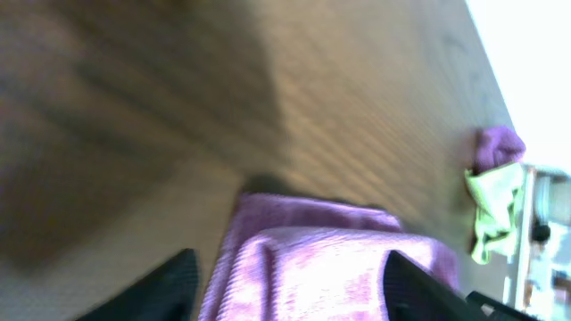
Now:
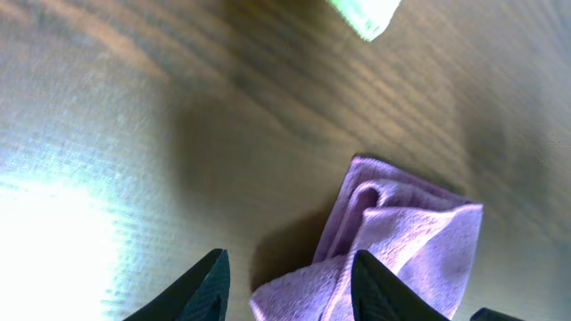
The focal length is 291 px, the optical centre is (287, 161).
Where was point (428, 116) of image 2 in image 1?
[305, 112]
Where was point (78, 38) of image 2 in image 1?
out of view
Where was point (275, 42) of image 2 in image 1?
out of view
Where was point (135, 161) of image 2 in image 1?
out of view
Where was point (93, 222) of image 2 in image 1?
out of view
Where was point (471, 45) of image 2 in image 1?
[347, 32]
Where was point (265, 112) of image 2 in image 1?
[3, 96]
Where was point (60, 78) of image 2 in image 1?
out of view
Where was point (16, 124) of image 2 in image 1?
out of view
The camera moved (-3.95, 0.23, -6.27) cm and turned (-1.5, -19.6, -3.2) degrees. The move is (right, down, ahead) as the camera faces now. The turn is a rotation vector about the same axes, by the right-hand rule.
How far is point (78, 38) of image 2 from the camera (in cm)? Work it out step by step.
Match in image 1: out of view, so can't triangulate
Estimated depth ≈ 13.5 cm
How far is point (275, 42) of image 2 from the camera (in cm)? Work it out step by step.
Match in image 1: out of view, so can't triangulate
Estimated depth ≈ 17.5 cm
